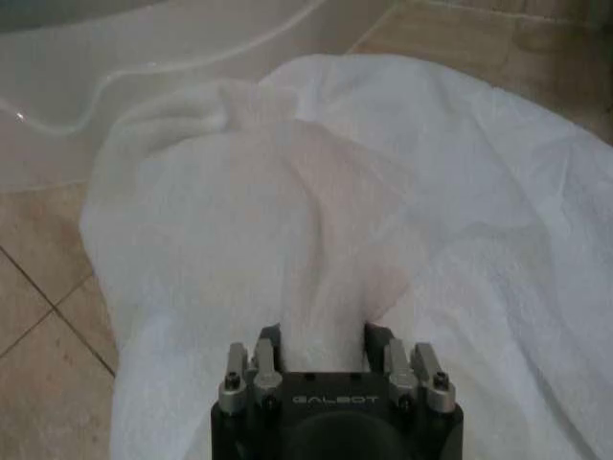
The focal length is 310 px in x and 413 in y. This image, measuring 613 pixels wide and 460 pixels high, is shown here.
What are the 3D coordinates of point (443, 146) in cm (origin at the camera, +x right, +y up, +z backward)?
(14.6, 7.2, -33.8)

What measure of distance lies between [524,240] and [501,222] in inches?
0.83

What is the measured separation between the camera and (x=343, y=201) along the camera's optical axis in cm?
29.1

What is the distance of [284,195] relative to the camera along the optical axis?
29.4 cm

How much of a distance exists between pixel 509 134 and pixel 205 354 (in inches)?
14.07

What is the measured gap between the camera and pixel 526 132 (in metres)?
0.345

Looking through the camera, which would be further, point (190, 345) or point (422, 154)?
point (422, 154)

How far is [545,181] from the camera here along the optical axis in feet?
0.995

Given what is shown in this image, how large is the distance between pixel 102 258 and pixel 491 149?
410 mm

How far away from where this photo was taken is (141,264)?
0.288 meters

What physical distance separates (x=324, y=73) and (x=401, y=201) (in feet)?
0.684

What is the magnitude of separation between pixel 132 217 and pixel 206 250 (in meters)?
0.105

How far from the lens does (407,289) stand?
24.6 centimetres

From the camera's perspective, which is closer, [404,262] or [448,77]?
[404,262]

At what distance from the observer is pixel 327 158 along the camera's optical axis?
324 millimetres

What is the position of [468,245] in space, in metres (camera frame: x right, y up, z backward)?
(0.129, -0.007, -0.252)

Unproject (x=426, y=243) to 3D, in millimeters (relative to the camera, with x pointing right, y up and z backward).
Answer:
(100, -6, -267)

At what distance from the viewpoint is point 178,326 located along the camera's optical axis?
243 millimetres

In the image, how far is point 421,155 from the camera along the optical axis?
0.335m

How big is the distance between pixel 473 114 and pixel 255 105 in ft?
0.893

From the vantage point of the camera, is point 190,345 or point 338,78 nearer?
point 190,345
